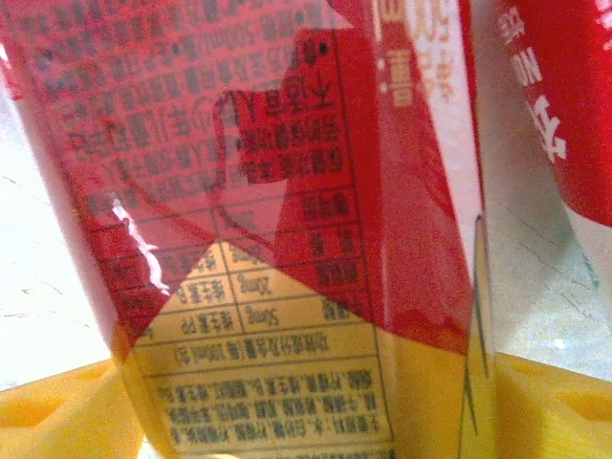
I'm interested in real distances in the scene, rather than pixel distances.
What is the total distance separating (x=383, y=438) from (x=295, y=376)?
0.062ft

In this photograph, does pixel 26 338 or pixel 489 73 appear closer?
pixel 489 73

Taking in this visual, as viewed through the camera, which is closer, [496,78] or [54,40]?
[54,40]

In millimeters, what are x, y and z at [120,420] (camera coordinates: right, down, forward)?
(-38, 40, 78)

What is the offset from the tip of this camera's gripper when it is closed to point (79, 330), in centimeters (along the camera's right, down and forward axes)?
(-7.4, -0.2, 2.9)

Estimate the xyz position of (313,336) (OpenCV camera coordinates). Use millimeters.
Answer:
(2, 17, 60)

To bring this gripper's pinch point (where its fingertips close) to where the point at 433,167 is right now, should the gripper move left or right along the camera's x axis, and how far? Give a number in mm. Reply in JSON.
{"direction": "right", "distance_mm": 18}

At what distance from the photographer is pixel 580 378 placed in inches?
2.88

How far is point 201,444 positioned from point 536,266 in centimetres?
9.4

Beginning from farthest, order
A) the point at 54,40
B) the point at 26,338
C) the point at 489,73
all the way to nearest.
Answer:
the point at 26,338 > the point at 489,73 > the point at 54,40

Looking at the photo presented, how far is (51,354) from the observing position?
12.6cm

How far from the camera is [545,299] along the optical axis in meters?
0.10

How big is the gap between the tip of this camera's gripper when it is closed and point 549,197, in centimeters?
7.8

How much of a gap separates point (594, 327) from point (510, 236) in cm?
3.6

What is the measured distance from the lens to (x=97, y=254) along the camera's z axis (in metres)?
0.06

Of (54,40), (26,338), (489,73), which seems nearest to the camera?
(54,40)

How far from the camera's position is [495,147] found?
9.7cm

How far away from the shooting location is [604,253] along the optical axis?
0.07 m

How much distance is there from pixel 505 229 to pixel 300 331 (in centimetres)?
7.1

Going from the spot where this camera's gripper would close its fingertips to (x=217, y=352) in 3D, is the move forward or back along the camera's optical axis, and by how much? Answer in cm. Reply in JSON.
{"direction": "back", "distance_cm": 3.0}

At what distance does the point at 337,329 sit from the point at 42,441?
0.05 metres

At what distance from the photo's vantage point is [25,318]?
124 millimetres

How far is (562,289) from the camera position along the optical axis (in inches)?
4.06

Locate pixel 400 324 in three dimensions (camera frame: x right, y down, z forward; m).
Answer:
(0.016, 0.015, 0.059)

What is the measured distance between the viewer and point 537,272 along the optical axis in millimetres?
103

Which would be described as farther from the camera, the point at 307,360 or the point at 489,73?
the point at 489,73
